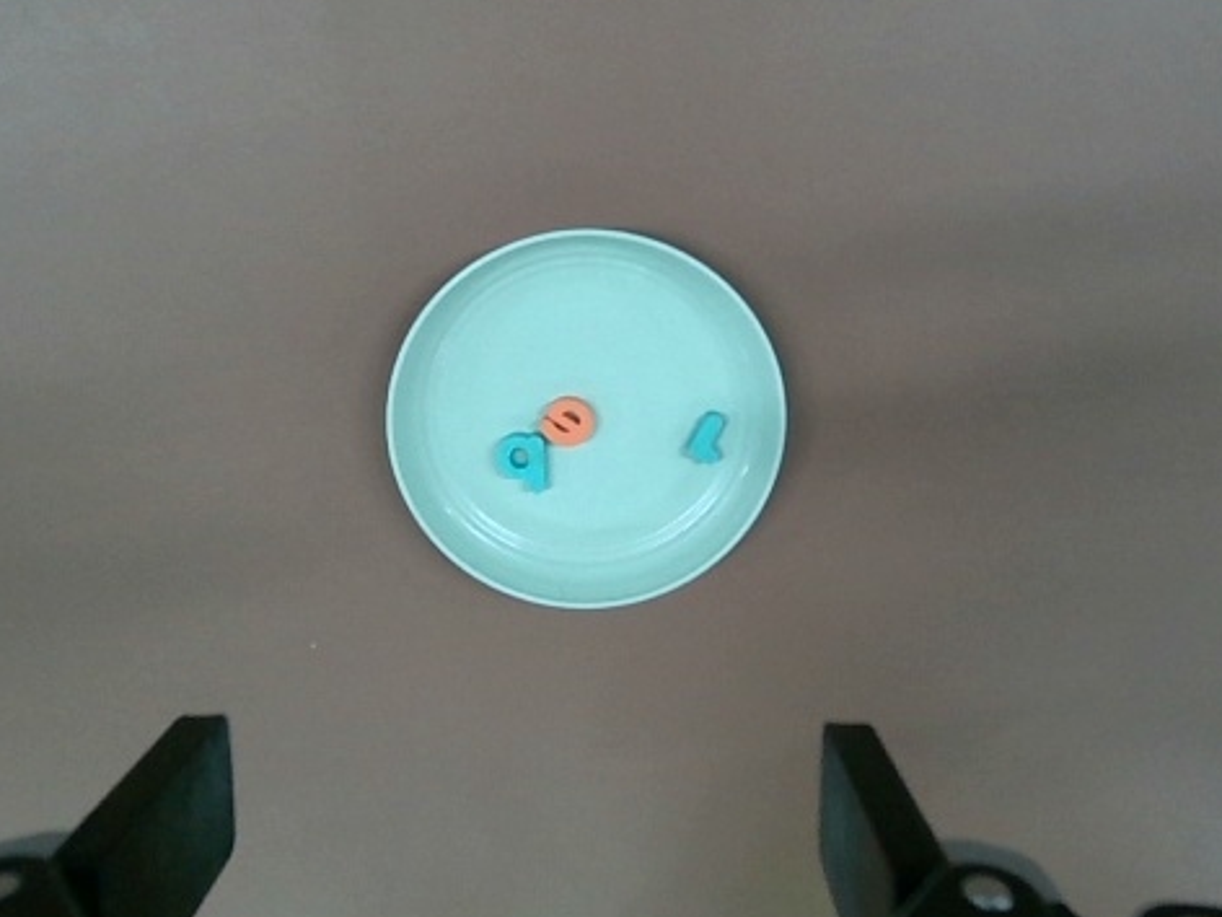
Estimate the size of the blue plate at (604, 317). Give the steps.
Real size ≈ 19.8 cm
Opposite edges: (387, 419), (783, 419)
Size in the image = 783 − 387 = 396 px
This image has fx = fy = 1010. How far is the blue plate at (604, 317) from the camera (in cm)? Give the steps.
Distance from the camera = focal length × real size ÷ size in the image = 1010 × 19.8 ÷ 396 = 50.5 cm
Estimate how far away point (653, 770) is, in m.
0.584
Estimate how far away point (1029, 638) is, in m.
0.566
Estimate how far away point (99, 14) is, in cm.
46.3
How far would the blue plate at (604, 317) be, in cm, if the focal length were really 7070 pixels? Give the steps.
Distance from the camera = focal length × real size ÷ size in the image = 7070 × 19.8 ÷ 396 = 353.5 cm
